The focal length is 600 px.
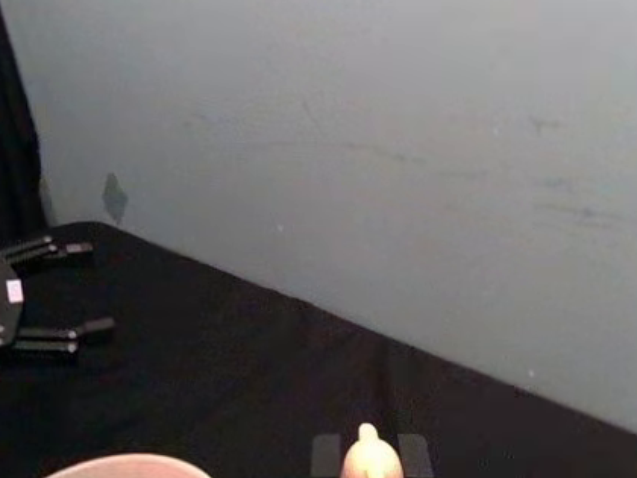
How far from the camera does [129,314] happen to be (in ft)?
2.085

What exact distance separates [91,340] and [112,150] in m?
0.482

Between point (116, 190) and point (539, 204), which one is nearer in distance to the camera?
point (539, 204)

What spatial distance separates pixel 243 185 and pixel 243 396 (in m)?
0.251

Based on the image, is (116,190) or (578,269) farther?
(116,190)

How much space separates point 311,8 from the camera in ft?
1.699

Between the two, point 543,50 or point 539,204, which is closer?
point 543,50

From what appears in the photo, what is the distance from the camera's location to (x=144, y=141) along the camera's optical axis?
0.759 m

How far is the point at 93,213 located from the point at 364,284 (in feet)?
1.700

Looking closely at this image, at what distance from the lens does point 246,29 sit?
1.895 feet

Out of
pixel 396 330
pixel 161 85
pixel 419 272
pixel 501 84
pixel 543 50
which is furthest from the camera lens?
pixel 161 85

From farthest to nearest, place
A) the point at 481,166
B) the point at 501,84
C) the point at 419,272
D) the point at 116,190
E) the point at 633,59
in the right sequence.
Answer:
1. the point at 116,190
2. the point at 419,272
3. the point at 481,166
4. the point at 501,84
5. the point at 633,59

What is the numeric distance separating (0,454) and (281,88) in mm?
385

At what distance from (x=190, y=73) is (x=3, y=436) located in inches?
15.65

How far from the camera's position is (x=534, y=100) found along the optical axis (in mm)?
413

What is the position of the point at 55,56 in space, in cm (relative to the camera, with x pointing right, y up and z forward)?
(-35.9, 24.9, 83.8)

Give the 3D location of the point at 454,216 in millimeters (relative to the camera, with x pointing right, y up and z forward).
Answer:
(111, 18, 487)

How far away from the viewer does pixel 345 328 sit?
1.905ft

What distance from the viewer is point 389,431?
17.41 inches

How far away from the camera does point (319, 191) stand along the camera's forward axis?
583 millimetres

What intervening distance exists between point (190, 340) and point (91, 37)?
0.424 meters

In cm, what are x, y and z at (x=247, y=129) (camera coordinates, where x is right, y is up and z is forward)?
(-7.2, 11.2, 62.3)

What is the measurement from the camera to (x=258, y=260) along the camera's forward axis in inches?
26.84
